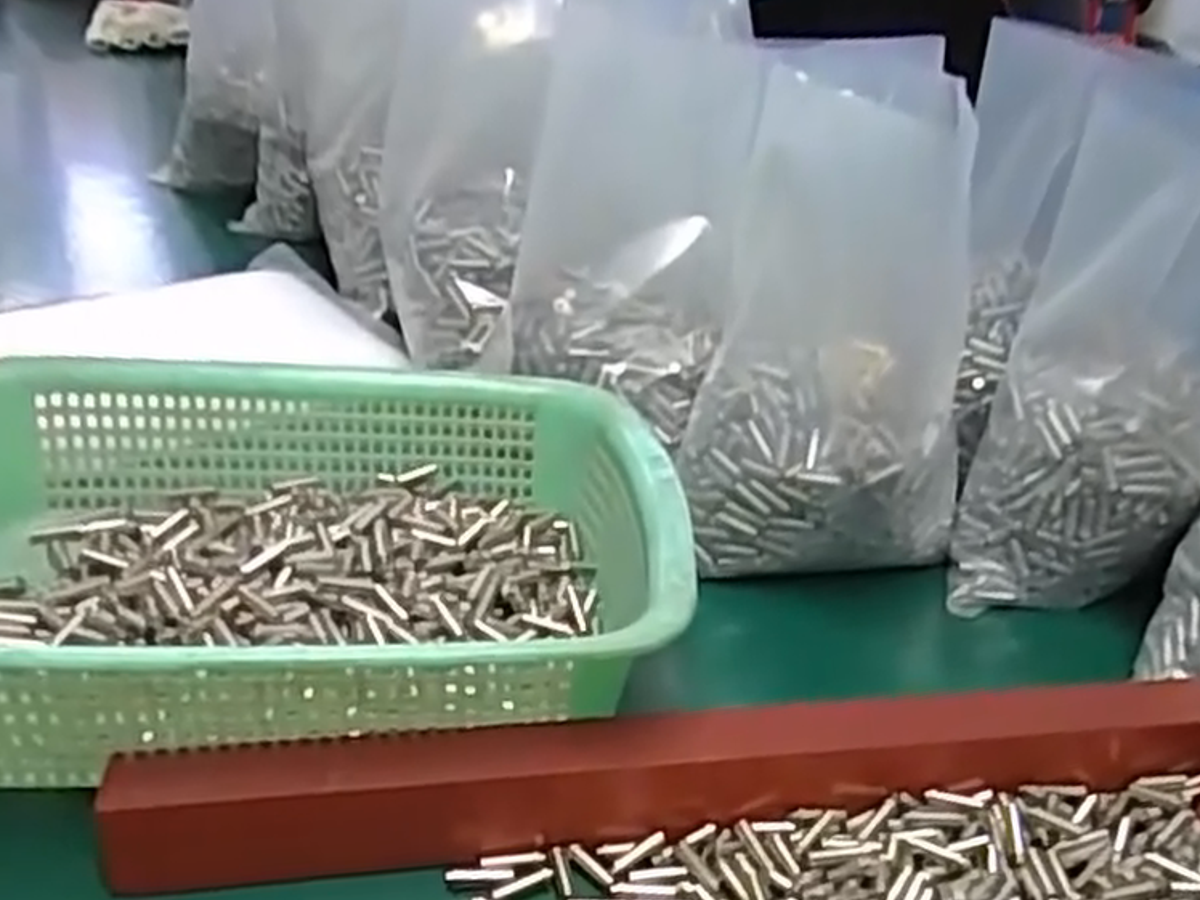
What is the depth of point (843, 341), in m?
0.50
